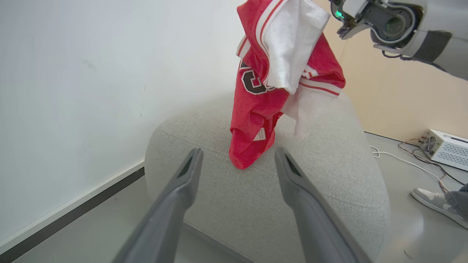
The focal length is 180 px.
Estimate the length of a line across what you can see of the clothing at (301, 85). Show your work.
True span ≈ 16.2 cm
Edge pixels: (236, 82), (342, 88)
Span in pixels = √((342 - 236)² + (88 - 82)²) = 106 px
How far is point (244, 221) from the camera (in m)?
0.355
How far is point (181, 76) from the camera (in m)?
0.763
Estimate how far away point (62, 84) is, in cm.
40.9
